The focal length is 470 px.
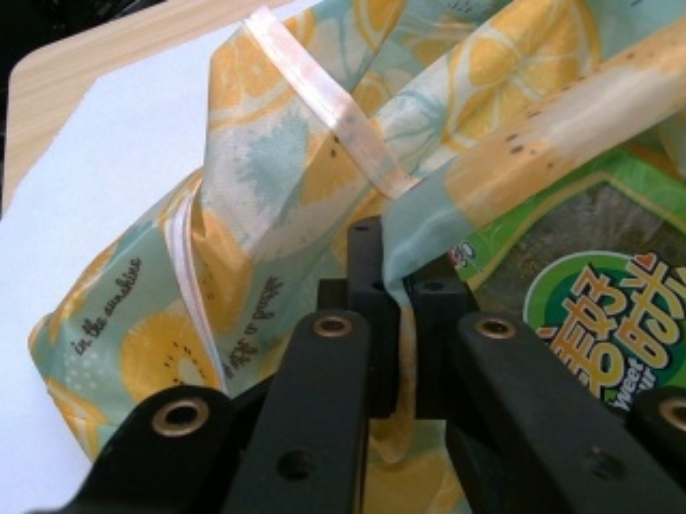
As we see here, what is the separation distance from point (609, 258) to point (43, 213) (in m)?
0.244

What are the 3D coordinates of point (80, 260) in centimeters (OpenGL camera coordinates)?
(-11.5, -0.1, -20.7)

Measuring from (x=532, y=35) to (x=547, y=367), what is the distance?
0.114 meters

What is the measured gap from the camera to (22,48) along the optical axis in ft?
3.835

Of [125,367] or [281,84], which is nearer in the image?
[281,84]

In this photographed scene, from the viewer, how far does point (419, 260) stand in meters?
0.087

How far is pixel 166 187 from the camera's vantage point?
21.9cm

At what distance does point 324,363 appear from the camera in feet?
0.217

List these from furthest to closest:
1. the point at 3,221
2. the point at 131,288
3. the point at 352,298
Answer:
the point at 3,221
the point at 131,288
the point at 352,298

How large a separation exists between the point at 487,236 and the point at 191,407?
4.59 inches

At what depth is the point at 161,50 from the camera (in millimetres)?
305

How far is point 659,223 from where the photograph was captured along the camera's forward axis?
0.479 ft

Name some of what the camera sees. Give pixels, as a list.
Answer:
- bag [258, 193]

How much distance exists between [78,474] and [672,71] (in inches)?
7.85

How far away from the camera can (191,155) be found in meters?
0.227

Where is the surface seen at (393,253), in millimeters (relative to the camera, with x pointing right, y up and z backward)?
(10, 1, -89)

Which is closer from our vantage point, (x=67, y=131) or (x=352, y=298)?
(x=352, y=298)

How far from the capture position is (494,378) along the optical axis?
0.063 meters
